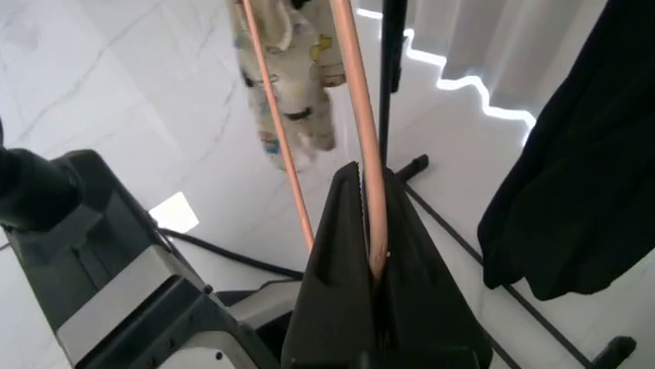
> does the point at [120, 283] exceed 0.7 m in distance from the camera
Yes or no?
No
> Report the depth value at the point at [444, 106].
About 135.0 cm.
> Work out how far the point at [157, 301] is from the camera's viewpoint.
I'd say 40.4 cm.
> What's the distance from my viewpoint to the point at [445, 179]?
About 121.8 cm from the camera.
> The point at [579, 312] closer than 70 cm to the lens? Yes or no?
No
